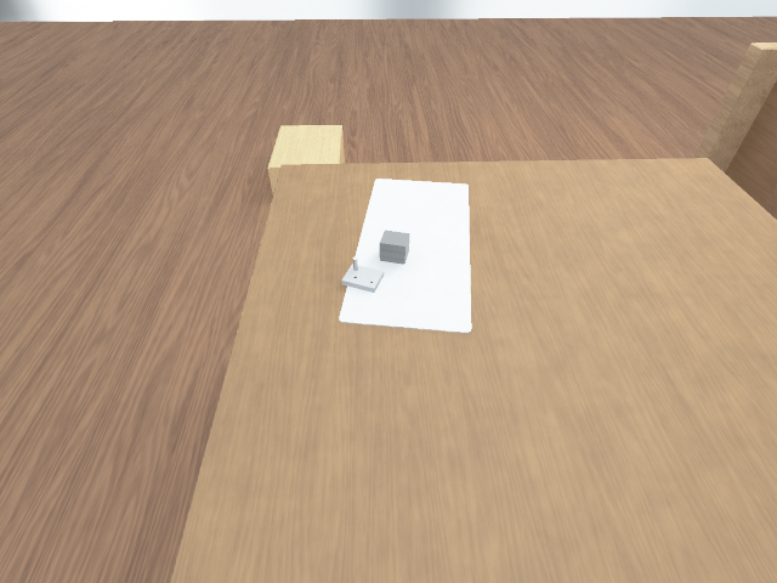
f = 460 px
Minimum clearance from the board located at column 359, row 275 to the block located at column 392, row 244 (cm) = 4
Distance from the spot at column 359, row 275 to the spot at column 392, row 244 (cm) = 9
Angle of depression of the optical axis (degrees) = 44
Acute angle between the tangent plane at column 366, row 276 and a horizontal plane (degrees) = 0
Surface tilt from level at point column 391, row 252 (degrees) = 90
